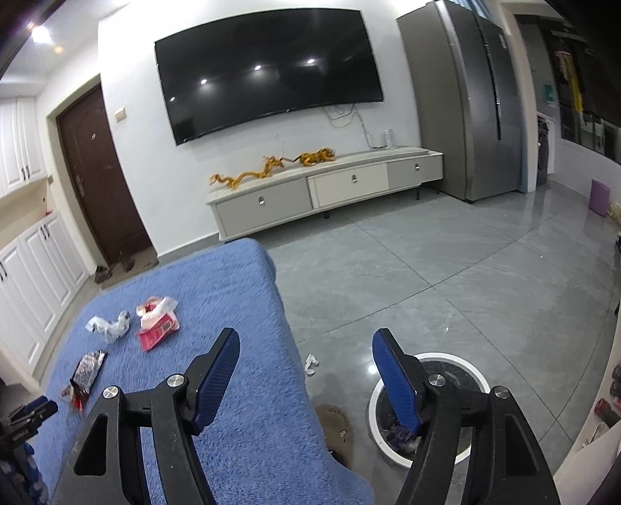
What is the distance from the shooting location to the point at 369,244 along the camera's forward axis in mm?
1386

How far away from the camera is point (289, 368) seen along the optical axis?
0.253 meters

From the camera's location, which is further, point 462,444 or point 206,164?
point 206,164

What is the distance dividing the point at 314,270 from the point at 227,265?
81.0 centimetres

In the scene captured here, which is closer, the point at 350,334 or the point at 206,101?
the point at 350,334

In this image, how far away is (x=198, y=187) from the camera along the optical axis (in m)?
1.582

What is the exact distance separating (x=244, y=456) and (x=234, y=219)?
1.430 meters

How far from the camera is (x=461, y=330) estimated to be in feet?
2.432

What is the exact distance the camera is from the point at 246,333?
309 mm

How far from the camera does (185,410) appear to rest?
2.29 inches

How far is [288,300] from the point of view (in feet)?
3.601

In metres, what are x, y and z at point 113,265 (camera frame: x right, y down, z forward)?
(-2.239, 0.102, 2.065)

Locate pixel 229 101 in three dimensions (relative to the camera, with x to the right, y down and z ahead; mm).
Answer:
(-532, -1026, 1324)

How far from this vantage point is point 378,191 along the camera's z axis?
1.704 meters

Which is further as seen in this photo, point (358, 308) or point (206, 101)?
point (206, 101)

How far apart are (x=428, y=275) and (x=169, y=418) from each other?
1.173m

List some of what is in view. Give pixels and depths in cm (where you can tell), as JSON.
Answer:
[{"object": "small white scrap", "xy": [311, 362], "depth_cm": 77.3}, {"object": "white-rimmed bin", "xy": [473, 364]}]

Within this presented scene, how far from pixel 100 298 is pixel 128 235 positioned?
2074mm
